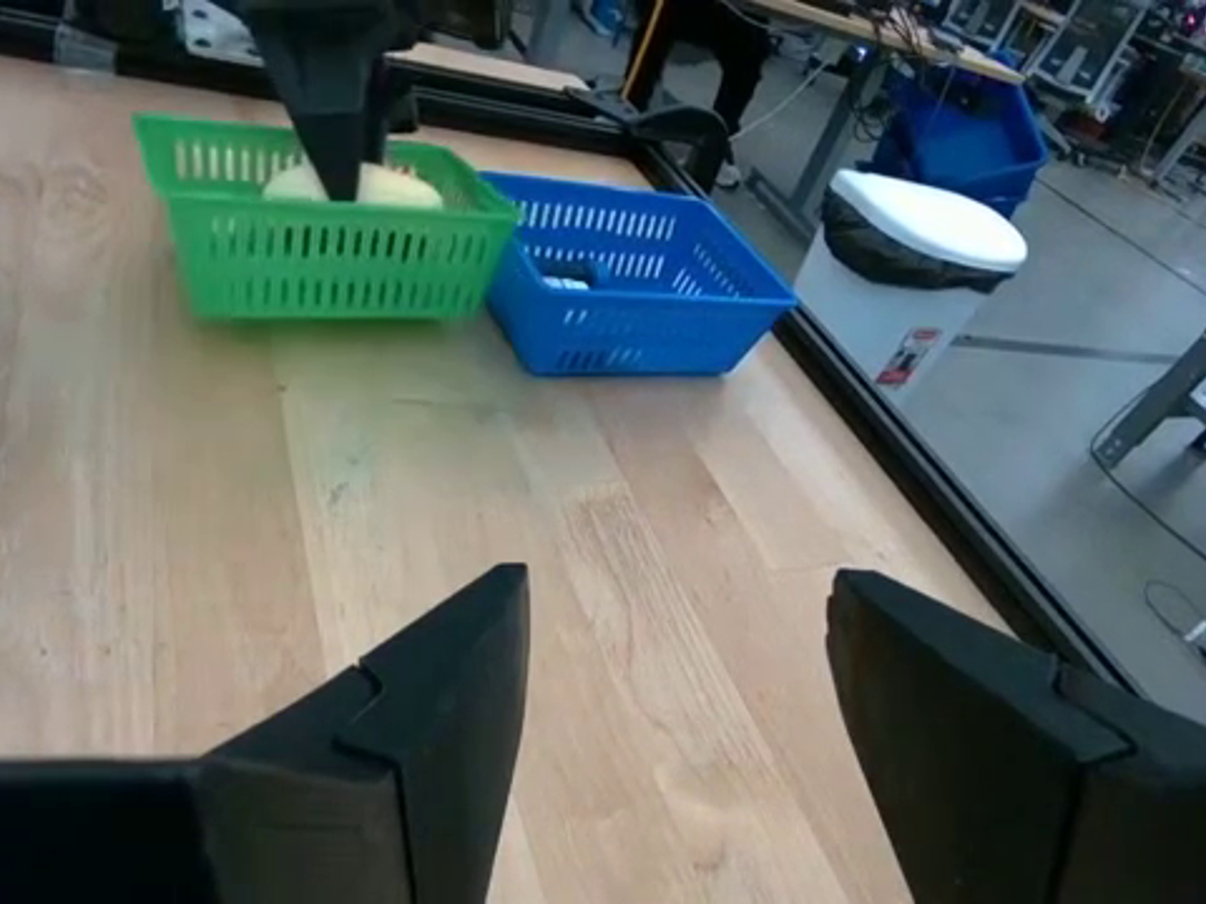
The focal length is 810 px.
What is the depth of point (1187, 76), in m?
4.548
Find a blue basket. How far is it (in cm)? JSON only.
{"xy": [684, 300], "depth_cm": 38.9}
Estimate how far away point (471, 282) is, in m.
0.376
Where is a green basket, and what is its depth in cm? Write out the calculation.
Position in the image: (282, 259)
Opposite edges: (170, 215), (503, 247)
Apparent size = √((503 - 170)² + (247 - 215)²) = 335 px
Physical size ≈ 13.4 cm
Depth = focal length · physical size / apparent size = 810 · 13.4 / 335 = 32.4 cm
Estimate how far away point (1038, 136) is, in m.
2.775
